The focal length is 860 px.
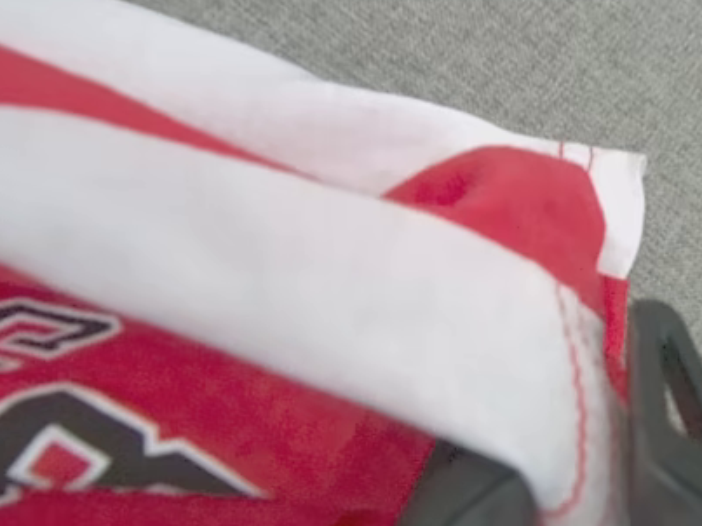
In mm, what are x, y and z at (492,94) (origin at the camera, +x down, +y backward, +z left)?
(-31, -158, -26)

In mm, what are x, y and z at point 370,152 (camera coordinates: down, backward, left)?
(-17, -135, -3)

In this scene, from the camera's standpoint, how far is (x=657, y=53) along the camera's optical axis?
0.544 ft

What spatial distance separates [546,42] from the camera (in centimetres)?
16.3

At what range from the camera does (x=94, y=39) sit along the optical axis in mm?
140

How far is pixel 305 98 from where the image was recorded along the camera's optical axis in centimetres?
14.0

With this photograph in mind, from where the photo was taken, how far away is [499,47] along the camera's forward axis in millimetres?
162

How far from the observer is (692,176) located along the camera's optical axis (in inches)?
6.14

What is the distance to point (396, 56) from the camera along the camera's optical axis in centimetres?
15.9

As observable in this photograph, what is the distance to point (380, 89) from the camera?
0.510 feet

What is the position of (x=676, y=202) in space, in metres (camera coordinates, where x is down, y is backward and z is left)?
(-0.011, -0.153, -0.060)

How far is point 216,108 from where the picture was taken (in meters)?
0.139
